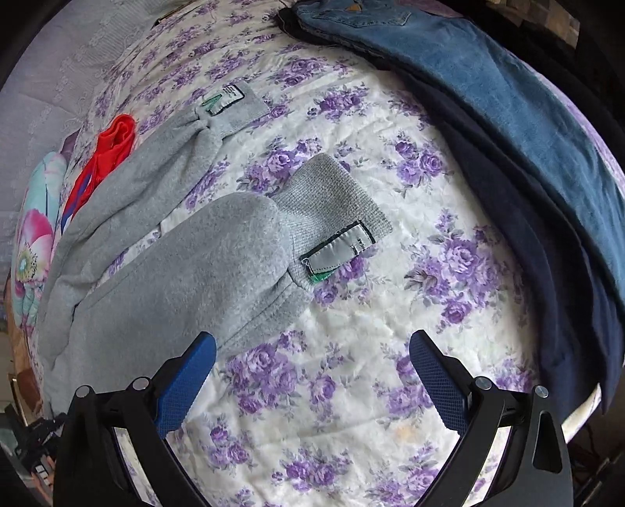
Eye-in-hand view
Comparing point (330, 105) and point (379, 281), the smaller distance from the camera belongs to point (379, 281).
The range from the camera to point (170, 102) is 28.3 centimetres.
The 3D distance between point (379, 281) and point (177, 253) comes to 15.4 centimetres.
Point (177, 253) has a depth from the camera of 17.2 centimetres.
The distance between the lens and point (349, 161) is 17.8 centimetres.
